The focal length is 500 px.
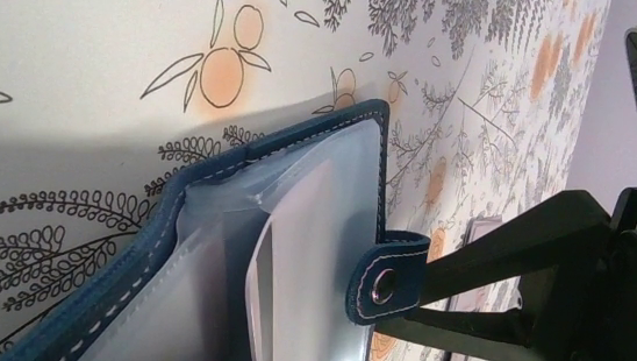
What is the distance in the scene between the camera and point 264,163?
10.3 cm

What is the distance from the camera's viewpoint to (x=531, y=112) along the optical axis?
1.156ft

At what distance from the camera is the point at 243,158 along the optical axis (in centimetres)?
9.9

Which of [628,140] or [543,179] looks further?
[628,140]

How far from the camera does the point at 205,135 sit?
3.53 inches

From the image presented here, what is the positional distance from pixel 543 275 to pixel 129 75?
0.485ft

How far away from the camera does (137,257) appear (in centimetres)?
7.9

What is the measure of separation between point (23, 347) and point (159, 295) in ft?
0.077

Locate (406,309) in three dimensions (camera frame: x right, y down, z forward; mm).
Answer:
(25, 37, 148)

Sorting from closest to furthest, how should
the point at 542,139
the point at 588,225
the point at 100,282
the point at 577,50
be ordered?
the point at 100,282 < the point at 588,225 < the point at 542,139 < the point at 577,50

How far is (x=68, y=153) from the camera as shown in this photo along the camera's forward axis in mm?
66

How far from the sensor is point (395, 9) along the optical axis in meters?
0.145

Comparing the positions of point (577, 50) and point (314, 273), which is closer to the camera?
point (314, 273)

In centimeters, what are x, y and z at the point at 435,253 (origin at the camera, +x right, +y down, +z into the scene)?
(5.3, 3.4, 23.7)

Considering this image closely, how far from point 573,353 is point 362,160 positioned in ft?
0.368

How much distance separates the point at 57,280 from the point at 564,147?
21.74 inches

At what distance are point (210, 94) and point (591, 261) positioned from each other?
13.3cm

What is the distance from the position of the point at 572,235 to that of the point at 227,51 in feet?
0.397

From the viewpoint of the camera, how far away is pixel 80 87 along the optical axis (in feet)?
0.217

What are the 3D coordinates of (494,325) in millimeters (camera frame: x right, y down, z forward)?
(62, 51, 184)

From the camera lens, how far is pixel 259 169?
0.100 metres

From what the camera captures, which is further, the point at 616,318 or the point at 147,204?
the point at 616,318

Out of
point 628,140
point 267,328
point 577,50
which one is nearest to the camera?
point 267,328
